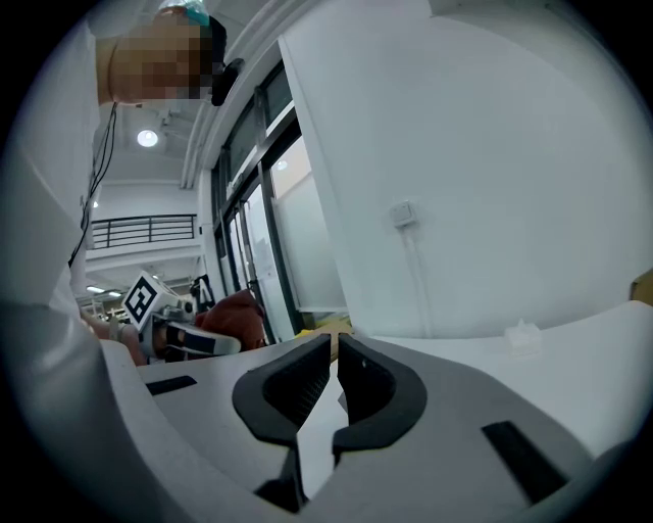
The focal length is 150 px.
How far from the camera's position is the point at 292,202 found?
148.6 centimetres

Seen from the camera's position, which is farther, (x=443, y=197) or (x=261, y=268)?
(x=261, y=268)

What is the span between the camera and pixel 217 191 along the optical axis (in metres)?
3.123

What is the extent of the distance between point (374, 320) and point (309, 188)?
46.68 inches

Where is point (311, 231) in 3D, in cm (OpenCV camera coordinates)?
(-16.8, -23.8, 135.2)

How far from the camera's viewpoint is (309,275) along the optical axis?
1432 millimetres

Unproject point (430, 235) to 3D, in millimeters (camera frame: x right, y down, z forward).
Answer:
(374, -85, 517)

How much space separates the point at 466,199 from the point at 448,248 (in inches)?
7.48

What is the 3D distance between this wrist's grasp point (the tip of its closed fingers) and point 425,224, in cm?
58.3

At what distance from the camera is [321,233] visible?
127.8 cm

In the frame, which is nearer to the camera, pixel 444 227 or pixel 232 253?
pixel 444 227

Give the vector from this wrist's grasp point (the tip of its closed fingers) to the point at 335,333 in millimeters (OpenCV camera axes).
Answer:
(29, 310, 589)

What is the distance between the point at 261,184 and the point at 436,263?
1.876m

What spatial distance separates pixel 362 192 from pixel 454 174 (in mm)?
385

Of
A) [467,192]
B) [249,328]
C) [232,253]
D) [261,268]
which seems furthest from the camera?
[232,253]

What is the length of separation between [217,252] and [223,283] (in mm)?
759

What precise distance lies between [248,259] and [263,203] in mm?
921

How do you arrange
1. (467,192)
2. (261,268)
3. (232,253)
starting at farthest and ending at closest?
(232,253) > (261,268) > (467,192)

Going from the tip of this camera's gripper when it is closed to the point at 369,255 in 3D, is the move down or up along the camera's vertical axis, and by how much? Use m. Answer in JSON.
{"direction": "up", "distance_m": 0.063}

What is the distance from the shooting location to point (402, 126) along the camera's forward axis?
0.503 m

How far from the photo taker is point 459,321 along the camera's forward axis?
46.1 cm

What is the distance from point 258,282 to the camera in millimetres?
2059

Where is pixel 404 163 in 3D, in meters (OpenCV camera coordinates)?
(0.300, -0.382, 0.533)

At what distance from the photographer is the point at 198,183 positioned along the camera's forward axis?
3441 millimetres

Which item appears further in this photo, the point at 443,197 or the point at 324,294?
the point at 324,294

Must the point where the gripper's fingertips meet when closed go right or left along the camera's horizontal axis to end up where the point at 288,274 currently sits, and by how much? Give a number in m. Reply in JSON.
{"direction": "left", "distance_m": 0.441}

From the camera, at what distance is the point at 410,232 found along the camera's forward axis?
1.840 ft
